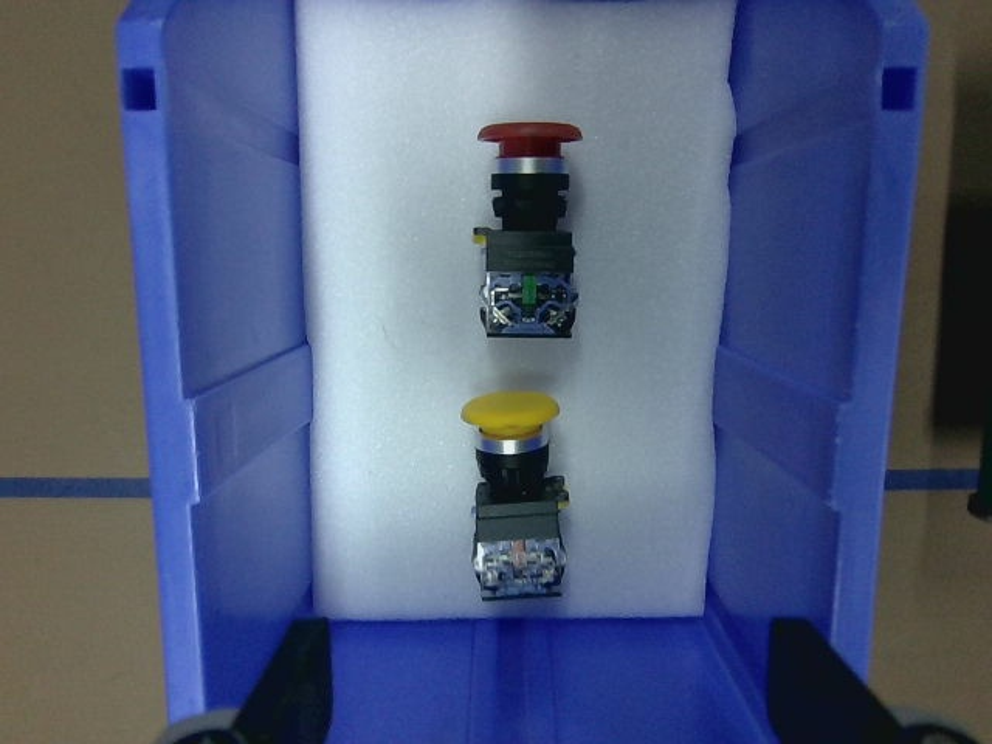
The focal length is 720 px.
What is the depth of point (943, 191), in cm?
31.5
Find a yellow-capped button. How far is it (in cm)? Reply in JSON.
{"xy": [515, 414], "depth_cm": 28.1}
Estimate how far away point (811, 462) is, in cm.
21.2
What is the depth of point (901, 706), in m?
0.360
